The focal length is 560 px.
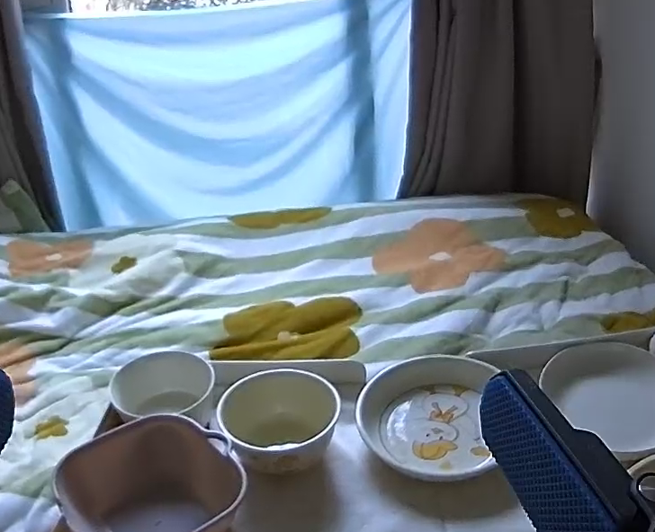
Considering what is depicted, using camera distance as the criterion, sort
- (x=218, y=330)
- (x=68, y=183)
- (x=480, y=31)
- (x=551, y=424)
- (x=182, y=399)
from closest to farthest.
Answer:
(x=551, y=424) < (x=182, y=399) < (x=218, y=330) < (x=480, y=31) < (x=68, y=183)

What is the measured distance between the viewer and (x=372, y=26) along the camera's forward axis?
4.991 feet

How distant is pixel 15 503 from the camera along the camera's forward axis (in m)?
0.616

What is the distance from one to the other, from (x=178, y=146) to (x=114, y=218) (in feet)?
1.071

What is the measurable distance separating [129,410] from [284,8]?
4.262ft

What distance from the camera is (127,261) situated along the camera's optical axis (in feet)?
3.936

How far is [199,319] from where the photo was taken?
1.032 metres

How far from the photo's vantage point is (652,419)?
1.670 feet

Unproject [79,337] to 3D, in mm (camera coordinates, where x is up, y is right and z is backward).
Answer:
(-149, -481, -1003)

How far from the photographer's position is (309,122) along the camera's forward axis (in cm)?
162.6

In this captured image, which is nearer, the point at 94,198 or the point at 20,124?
the point at 20,124

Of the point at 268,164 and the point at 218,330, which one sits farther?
the point at 268,164

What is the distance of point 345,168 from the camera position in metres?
1.700

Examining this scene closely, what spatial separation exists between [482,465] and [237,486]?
22.3 cm

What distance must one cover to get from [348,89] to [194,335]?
0.946 metres

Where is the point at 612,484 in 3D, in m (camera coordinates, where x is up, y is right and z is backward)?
(-0.036, 0.048, -0.077)

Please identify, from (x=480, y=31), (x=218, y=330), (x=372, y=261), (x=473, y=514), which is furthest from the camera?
(x=480, y=31)

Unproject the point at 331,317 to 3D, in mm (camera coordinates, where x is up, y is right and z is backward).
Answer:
(-98, 9, -1044)

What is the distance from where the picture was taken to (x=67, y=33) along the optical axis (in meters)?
1.404

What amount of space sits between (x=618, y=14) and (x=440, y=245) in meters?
0.784

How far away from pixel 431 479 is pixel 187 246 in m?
0.922

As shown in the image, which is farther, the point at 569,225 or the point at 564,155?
the point at 564,155

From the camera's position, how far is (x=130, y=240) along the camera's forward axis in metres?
1.268
